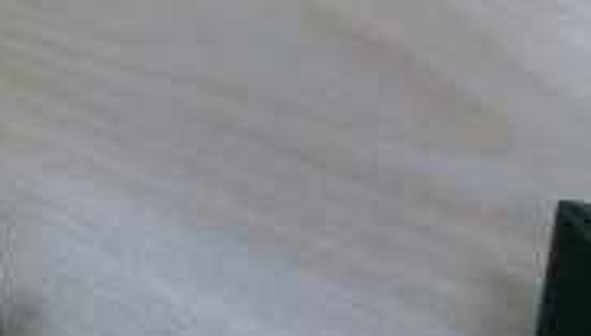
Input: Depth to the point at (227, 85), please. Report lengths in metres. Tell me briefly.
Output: In camera coordinates, the point at (227, 85) has a depth of 0.156 metres.
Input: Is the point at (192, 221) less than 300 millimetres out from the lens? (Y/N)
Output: Y
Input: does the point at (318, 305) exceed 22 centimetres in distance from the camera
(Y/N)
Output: N
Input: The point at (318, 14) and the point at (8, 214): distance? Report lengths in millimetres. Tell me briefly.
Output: The 3D distance between the point at (318, 14) and the point at (8, 214) comes to 83 millimetres.
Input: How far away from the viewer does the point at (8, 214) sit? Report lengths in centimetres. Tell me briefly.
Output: The estimated depth of the point at (8, 214) from the camera is 13.9 centimetres.
